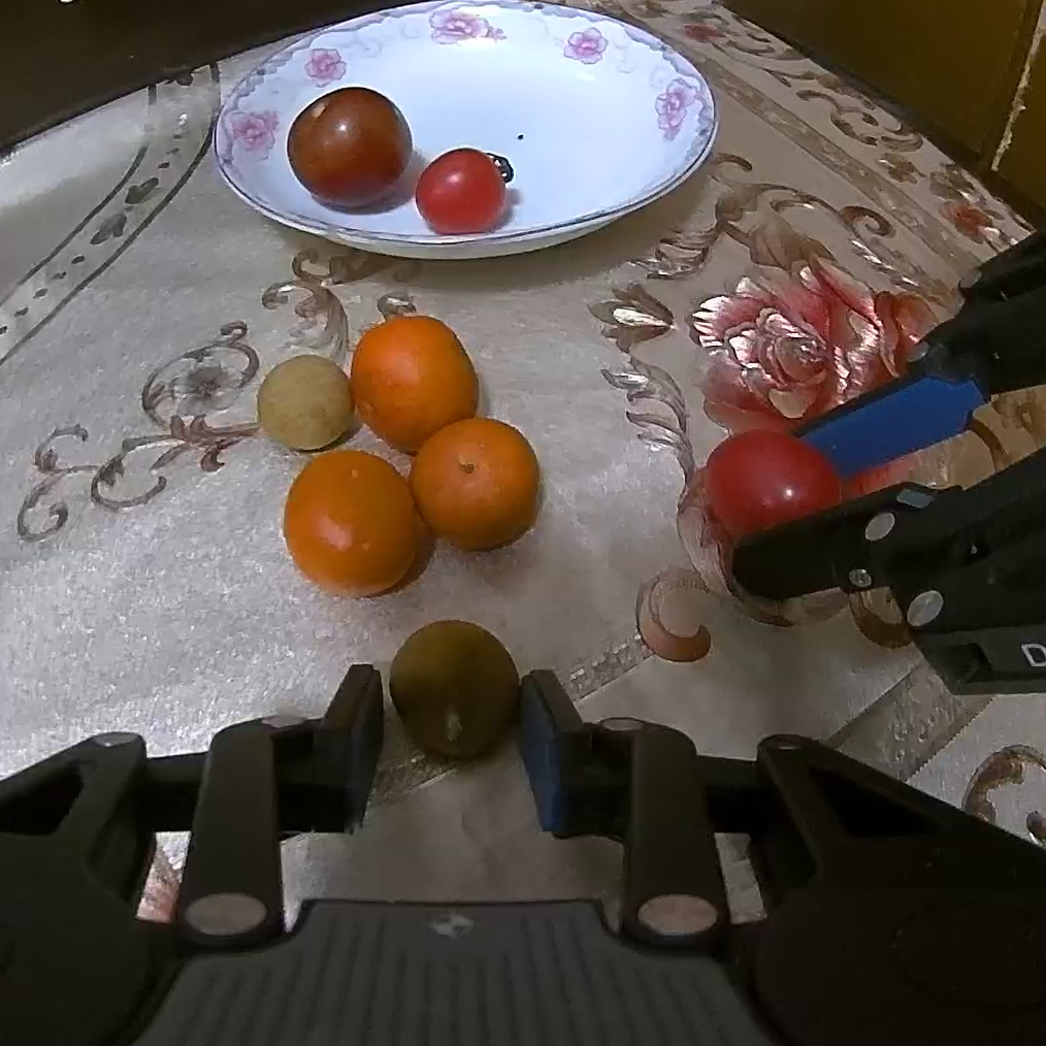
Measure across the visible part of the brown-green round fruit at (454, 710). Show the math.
Real span ≈ 3.0 cm
Edge pixels: (454, 620), (454, 764)
Span in the image = 764 − 620 = 144 px
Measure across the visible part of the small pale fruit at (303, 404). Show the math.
Real span ≈ 2.6 cm
Edge pixels: (257, 413), (352, 395)
Span in the image = √((352 − 257)² + (413 − 395)²) = 97 px
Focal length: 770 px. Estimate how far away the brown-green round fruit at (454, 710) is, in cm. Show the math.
Depth = focal length × real span ÷ span in the image = 770 × 3.0 ÷ 144 = 16.0 cm
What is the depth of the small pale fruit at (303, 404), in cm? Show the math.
Depth = focal length × real span ÷ span in the image = 770 × 2.6 ÷ 97 = 20.6 cm
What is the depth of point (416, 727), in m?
0.151
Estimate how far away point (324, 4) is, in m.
0.313
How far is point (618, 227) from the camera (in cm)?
24.8
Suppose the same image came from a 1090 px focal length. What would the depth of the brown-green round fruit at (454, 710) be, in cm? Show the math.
Depth = focal length × real span ÷ span in the image = 1090 × 3.0 ÷ 144 = 22.7 cm
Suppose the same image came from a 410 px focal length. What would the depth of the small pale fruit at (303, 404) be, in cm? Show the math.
Depth = focal length × real span ÷ span in the image = 410 × 2.6 ÷ 97 = 11.0 cm
